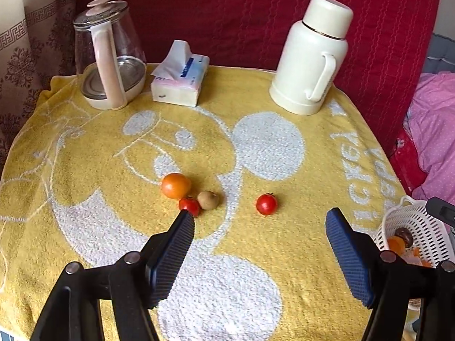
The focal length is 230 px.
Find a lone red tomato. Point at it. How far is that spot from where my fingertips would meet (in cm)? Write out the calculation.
Where the fingertips would meet: pixel (259, 211), depth ≈ 13.1 cm
Lone red tomato: pixel (266, 203), depth ≈ 30.5 cm
Forward = object depth − fingertip depth = 30.5 − 13.1 = 17.4 cm
Right of the fingertips ≈ 1.0 cm
Down from the fingertips ≈ 3.5 cm
Straight-line distance = √(forward² + right² + down²) = √(17.4² + 1.0² + 3.5²) = 17.8 cm
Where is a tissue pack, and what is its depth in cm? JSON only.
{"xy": [180, 77], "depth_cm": 39.4}
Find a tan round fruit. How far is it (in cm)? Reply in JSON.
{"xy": [208, 199], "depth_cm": 29.1}
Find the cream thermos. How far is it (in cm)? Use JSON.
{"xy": [310, 58], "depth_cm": 38.3}
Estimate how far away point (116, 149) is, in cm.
31.6
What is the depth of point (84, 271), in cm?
6.3
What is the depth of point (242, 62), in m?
0.880
